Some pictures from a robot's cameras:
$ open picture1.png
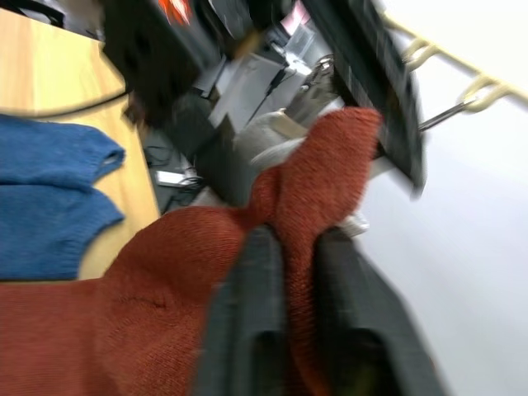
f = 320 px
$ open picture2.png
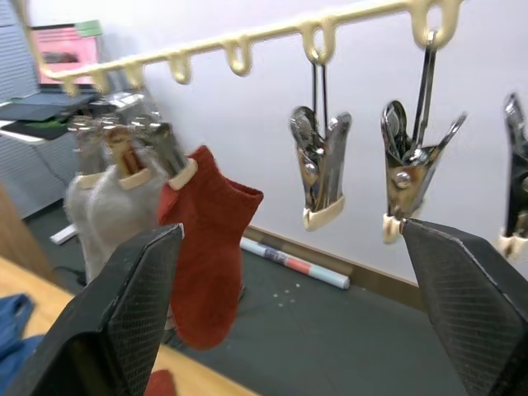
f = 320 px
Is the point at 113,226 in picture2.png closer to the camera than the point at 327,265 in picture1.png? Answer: No
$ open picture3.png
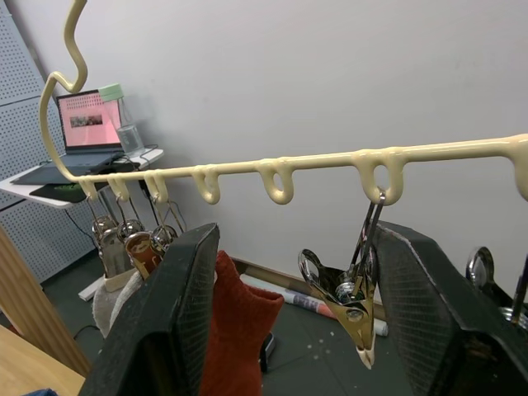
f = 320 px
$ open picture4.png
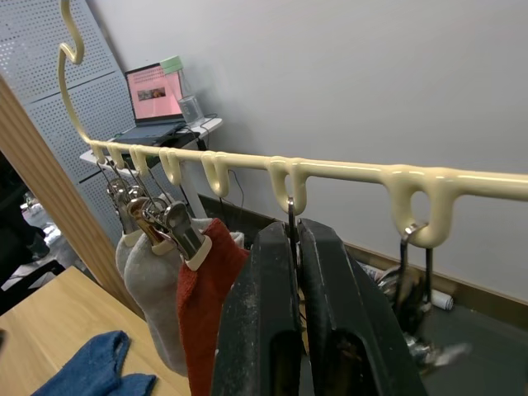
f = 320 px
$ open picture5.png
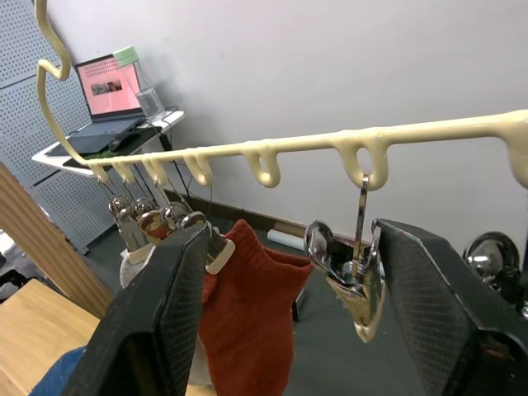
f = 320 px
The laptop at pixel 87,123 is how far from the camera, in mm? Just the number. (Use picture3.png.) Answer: 1215
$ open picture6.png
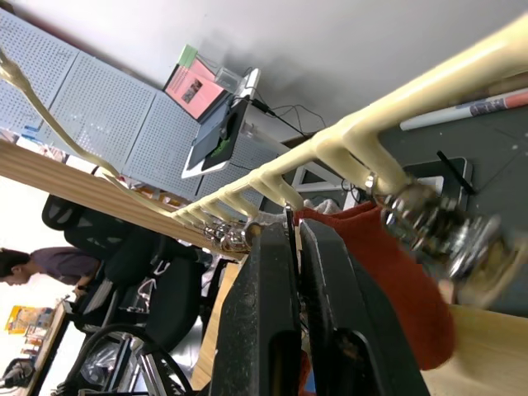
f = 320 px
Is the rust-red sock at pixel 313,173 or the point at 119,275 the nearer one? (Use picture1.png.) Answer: rust-red sock at pixel 313,173
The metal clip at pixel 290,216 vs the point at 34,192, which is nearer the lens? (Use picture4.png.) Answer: metal clip at pixel 290,216
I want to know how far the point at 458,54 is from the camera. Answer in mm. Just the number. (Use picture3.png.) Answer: 655
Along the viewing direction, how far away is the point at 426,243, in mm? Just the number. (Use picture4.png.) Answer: 90
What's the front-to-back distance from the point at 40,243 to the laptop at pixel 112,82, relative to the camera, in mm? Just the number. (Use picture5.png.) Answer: 768
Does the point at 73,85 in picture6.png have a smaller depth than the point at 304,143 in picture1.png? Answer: No
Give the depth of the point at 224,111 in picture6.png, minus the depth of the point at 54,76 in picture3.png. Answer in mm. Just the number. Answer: 1077
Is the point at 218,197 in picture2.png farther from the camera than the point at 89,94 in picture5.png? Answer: No
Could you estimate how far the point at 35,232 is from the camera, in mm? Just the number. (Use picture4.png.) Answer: 1243
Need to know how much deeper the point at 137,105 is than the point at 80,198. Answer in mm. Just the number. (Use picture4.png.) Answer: 913
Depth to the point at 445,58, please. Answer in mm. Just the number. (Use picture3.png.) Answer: 670
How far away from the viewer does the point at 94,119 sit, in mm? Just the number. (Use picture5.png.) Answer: 1323
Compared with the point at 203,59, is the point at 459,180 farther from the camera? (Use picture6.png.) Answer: No
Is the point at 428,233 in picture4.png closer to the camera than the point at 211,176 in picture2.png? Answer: Yes
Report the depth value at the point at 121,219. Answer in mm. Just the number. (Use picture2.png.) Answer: 234
